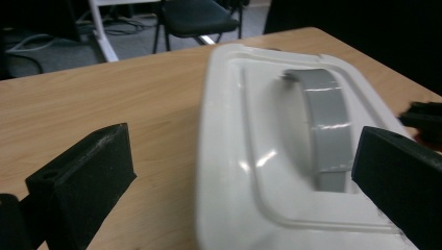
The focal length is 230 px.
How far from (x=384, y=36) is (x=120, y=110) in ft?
3.742

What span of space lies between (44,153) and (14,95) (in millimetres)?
141

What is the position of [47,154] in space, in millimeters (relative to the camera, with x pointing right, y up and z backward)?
(-216, -37, -279)

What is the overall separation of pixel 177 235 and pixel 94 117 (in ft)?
0.699

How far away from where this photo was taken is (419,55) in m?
0.904

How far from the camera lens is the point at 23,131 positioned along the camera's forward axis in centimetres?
29.9

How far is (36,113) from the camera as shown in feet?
1.059

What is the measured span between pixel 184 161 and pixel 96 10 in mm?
1584

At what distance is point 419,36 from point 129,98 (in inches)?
43.79

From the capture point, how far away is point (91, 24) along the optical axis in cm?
178.9

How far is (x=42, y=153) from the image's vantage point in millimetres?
279

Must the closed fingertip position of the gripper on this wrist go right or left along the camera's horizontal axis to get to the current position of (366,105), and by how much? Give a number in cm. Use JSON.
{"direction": "right", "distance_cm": 13.9}

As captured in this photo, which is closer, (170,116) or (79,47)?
(170,116)

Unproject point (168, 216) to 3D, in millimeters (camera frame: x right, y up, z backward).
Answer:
(-58, -99, -246)

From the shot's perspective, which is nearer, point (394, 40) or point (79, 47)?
point (394, 40)

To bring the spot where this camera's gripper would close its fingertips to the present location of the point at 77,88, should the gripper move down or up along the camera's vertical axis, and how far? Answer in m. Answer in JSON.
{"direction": "up", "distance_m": 0.067}

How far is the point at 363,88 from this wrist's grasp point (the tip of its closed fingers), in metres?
0.200

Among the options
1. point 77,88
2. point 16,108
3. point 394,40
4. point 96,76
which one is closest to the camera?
point 16,108

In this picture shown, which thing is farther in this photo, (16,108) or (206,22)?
(206,22)

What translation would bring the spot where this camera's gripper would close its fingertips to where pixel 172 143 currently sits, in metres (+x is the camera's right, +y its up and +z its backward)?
(-0.077, -0.018, -0.203)

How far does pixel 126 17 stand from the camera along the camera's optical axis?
6.623 feet

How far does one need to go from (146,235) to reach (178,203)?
0.151 feet

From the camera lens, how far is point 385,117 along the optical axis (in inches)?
8.40

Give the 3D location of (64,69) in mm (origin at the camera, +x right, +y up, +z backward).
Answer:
(-989, 353, -1413)

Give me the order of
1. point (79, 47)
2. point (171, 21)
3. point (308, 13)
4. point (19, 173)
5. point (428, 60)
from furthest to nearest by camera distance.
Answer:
point (79, 47), point (308, 13), point (171, 21), point (428, 60), point (19, 173)

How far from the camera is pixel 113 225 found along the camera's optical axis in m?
0.233

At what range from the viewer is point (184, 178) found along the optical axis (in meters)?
0.280
